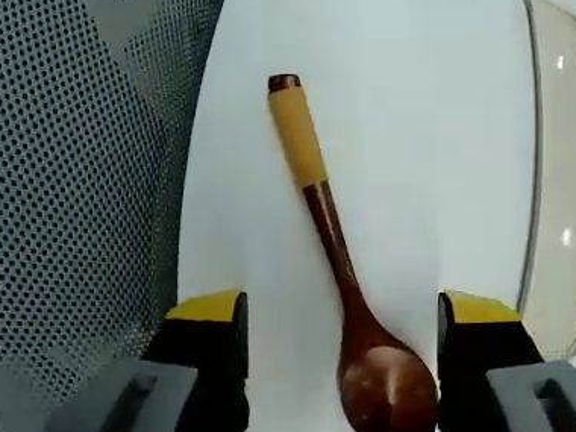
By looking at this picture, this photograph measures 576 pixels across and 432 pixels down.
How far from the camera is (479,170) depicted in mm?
133

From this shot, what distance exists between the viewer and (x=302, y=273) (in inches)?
5.35

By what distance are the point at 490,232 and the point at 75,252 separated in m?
0.186

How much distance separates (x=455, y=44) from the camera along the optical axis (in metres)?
0.141

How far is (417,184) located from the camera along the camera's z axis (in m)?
0.136

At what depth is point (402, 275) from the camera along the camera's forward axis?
13.2cm

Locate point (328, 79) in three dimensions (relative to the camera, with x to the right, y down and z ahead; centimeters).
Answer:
(1.9, -6.6, 14.5)

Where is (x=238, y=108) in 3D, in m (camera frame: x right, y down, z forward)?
(-0.024, -0.050, 0.146)

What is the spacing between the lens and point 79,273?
0.386 feet

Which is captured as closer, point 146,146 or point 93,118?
point 93,118

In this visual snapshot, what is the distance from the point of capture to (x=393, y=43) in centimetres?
14.4

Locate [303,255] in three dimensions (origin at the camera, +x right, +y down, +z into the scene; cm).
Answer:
(0.7, 1.7, 13.7)

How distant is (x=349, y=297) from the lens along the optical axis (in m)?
0.128

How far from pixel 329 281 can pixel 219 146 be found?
78 mm

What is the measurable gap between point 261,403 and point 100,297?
86 millimetres

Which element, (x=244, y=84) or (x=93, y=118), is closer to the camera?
(x=93, y=118)

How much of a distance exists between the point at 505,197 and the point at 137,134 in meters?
0.184

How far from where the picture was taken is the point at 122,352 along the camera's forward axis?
136 mm

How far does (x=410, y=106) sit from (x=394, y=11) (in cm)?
6.3

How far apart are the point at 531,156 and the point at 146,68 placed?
0.206 meters

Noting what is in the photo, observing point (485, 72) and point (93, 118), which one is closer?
point (93, 118)
